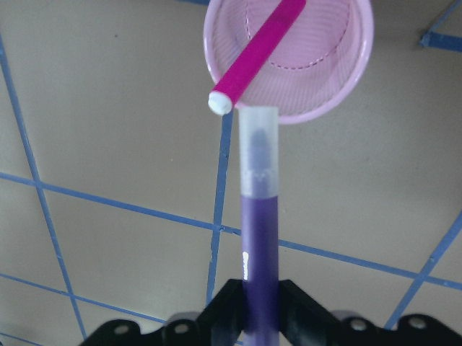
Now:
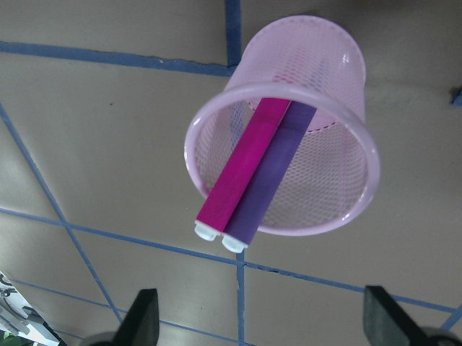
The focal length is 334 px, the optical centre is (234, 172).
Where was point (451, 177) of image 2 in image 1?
[417, 122]
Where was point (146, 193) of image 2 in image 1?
[130, 143]
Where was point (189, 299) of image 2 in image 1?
[157, 277]
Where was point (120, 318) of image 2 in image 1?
[77, 310]
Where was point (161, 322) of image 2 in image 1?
[124, 312]
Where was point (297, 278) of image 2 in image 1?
hidden
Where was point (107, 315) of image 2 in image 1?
[62, 306]
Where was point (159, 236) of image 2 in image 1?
[137, 197]
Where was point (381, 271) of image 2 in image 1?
[352, 230]
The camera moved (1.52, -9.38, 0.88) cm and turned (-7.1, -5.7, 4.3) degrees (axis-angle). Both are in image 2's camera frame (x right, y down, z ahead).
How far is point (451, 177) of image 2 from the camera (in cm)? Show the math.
Match in image 1: (417, 122)
Lens distortion: small
Corrected for the turn = (417, 122) rotated by (7.1, 5.7, -4.3) degrees = (463, 58)
Shift in y = 58 - 177 = -119 px
Pixels from centre = 58 - 172 = -114 px
Depth = (focal length × move down - pixels from centre × move ahead) / shift = (334 × (-9.38) - (-114) × 0.88) / (-119) = (-3132.92 - (-100.32)) / (-119) = -3032.6 / (-119) = 25.5 cm
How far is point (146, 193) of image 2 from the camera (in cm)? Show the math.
Match in image 1: (130, 143)
Lens distortion: small
Corrected for the turn = (130, 143) rotated by (7.1, 5.7, -4.3) degrees = (161, 109)
Shift in y = 109 - 193 = -84 px
Pixels from centre = 109 - 172 = -63 px
Depth = (focal length × move down - pixels from centre × move ahead) / shift = (334 × (-9.38) - (-63) × 0.88) / (-84) = (-3132.92 - (-55.44)) / (-84) = -3077.48 / (-84) = 36.6 cm
